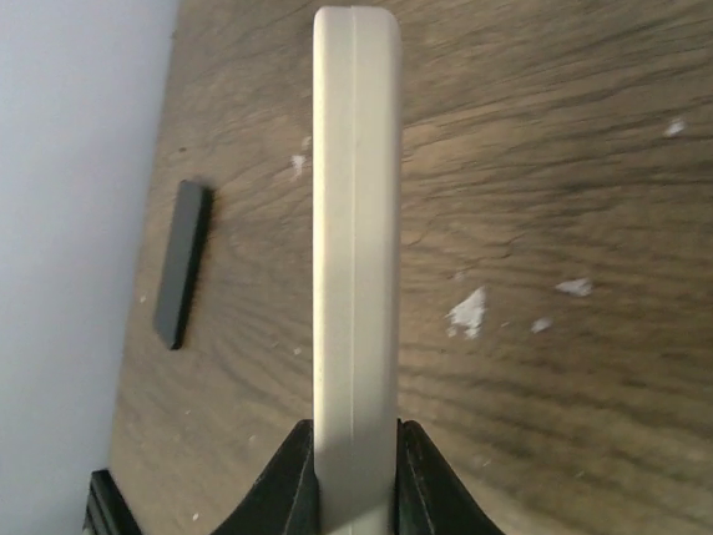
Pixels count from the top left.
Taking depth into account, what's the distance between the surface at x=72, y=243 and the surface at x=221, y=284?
33.2 cm
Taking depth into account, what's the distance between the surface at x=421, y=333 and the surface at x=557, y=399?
6.4 cm
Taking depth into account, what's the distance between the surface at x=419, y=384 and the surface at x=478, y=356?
3.2 cm
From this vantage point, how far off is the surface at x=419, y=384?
20.2 cm
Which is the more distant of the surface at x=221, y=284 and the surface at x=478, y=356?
the surface at x=221, y=284
